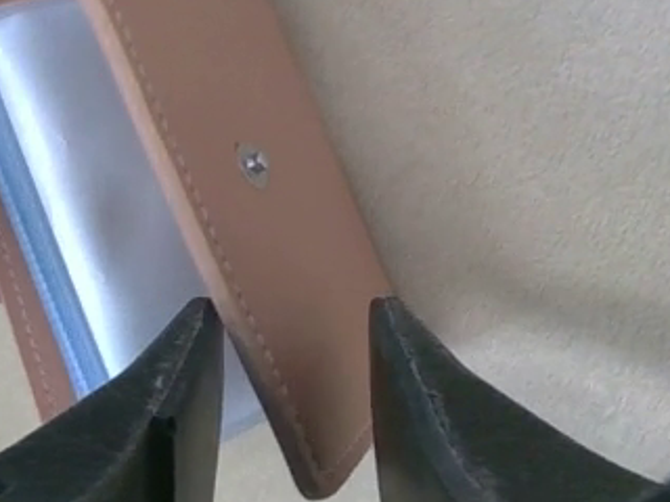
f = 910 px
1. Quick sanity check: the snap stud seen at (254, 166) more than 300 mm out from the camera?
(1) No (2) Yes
(1)
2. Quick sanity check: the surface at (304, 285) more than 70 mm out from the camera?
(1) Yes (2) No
(1)
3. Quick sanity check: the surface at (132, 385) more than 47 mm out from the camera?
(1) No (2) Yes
(2)
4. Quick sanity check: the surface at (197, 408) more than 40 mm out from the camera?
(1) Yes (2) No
(1)
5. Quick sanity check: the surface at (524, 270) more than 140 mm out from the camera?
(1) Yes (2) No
(1)
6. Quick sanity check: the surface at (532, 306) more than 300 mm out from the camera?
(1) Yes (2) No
(2)
